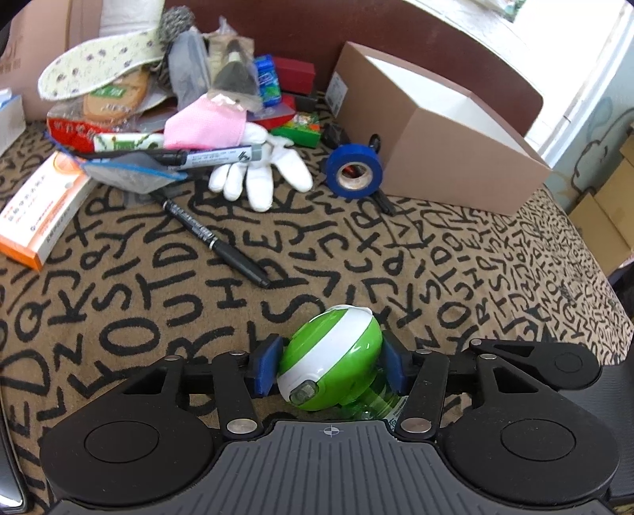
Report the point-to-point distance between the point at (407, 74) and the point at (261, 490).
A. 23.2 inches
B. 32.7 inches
A
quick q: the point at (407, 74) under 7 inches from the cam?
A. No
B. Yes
A
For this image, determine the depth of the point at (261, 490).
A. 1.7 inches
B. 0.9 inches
A
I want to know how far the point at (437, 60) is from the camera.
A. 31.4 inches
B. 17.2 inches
B
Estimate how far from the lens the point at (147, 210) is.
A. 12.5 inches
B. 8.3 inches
B
